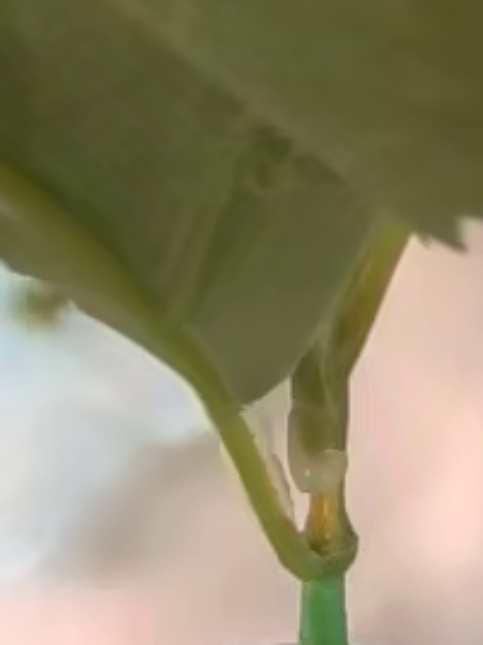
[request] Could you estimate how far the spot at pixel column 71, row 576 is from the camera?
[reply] Estimated at 0.161 m.
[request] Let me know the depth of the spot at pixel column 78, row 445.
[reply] The camera is 0.164 m from the spot at pixel column 78, row 445.
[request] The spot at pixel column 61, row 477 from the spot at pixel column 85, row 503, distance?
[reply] roughly 0.006 m
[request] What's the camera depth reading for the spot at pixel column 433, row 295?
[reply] Somewhere near 0.183 m.
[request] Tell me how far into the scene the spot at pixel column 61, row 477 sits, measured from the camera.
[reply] The depth is 0.163 m.
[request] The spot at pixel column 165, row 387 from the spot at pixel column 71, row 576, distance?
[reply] Around 0.033 m.
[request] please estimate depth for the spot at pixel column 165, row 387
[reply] About 0.167 m from the camera.
